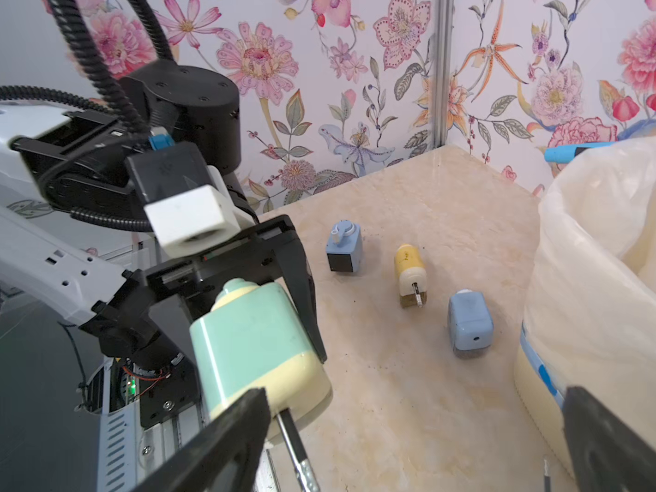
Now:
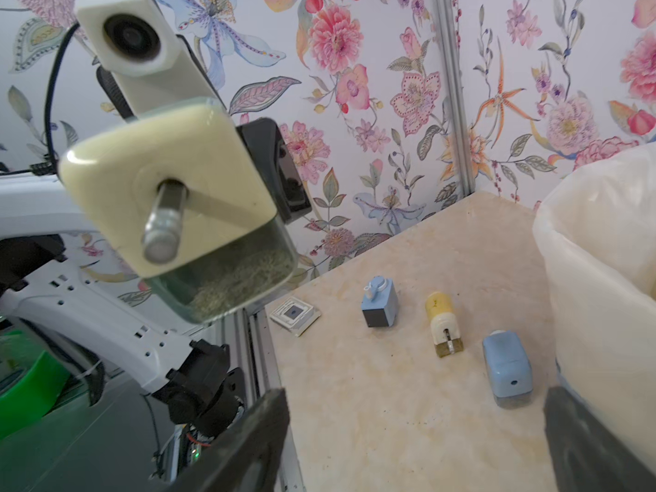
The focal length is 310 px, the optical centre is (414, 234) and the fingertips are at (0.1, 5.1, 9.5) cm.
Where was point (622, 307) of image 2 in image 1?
[628, 299]
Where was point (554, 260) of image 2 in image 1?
[558, 241]
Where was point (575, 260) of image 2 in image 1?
[586, 246]
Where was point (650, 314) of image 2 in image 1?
out of view
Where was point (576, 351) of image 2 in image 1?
[554, 323]
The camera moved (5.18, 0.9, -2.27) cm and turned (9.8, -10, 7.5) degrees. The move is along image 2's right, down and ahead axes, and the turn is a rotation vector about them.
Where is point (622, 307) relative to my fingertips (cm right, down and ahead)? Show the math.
Match in image 1: (628, 299)
Lens distortion: small
Without the rotation = (628, 299) rotated by (-9.8, 10, -7.5) degrees = (747, 333)
Shift in x = 747 - 622 = 125 px
Pixels from centre = 747 - 414 = 333 px
Depth = (focal length * move right - pixels from centre * move ahead) / shift = (310 * 5.18 - 333 * (-2.27)) / 125 = (1605.8 - (-755.91)) / 125 = 2361.71 / 125 = 18.9 cm
Right of the camera: about 12.7 cm
Down from the camera: about 4.2 cm
From the fingertips = (right, down, depth) - fingertips = (12.7, 4.2, 18.9) - (0.1, 5.1, 9.5) = (12.6, -0.9, 9.4) cm
Between the fingers? no
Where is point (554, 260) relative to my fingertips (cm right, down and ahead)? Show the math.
Match in image 1: (558, 241)
Lens distortion: small
Without the rotation = (558, 241) rotated by (-9.8, 10, -7.5) degrees = (636, 273)
Shift in x = 636 - 554 = 82 px
Pixels from centre = 636 - 414 = 222 px
Depth = (focal length * move right - pixels from centre * move ahead) / shift = (310 * 5.18 - 222 * (-2.27)) / 82 = (1605.8 - (-503.94)) / 82 = 2109.74 / 82 = 25.7 cm
Right of the camera: about 11.6 cm
Down from the camera: about 2.0 cm
From the fingertips = (right, down, depth) - fingertips = (11.6, 2.0, 25.7) - (0.1, 5.1, 9.5) = (11.5, -3.1, 16.2) cm
Between the fingers? no
